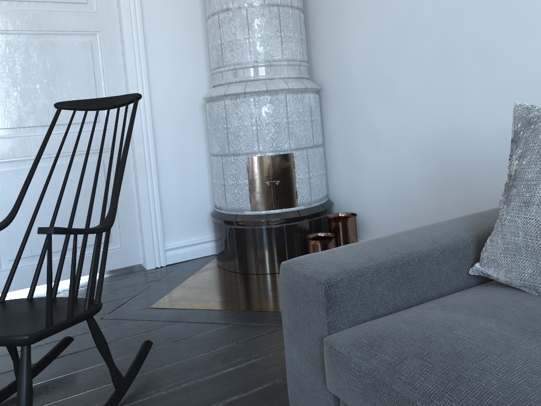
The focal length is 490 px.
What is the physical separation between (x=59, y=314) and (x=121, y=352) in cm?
62

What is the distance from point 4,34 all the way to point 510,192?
2.70 m

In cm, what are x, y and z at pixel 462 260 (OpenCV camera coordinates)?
(52, 15, 134)

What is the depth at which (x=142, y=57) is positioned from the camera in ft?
9.60

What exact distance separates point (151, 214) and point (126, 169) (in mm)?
323

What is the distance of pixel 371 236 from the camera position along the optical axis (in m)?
2.80

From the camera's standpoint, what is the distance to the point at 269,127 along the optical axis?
8.77 feet

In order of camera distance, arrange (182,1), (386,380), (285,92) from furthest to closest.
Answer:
(182,1) → (285,92) → (386,380)

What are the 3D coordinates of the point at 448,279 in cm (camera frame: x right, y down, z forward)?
(47, 20, 131)

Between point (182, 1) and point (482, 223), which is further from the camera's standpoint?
point (182, 1)

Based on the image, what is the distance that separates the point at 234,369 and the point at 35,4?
2303 mm

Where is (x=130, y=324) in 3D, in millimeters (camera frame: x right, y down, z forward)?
(-626, 537, 2269)

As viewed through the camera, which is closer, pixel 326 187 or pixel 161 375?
pixel 161 375

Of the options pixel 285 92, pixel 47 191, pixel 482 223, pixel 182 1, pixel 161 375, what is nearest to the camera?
pixel 482 223

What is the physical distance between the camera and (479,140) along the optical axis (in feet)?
6.69

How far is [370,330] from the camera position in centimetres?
111

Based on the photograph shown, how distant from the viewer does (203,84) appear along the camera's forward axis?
316 centimetres

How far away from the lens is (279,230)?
9.01 feet

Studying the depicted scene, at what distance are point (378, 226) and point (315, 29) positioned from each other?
1.27 meters

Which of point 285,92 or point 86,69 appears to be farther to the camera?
point 86,69

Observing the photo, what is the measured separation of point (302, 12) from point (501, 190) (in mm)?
1575

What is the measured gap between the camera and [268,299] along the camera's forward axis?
2.40 m

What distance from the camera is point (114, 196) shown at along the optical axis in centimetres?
162
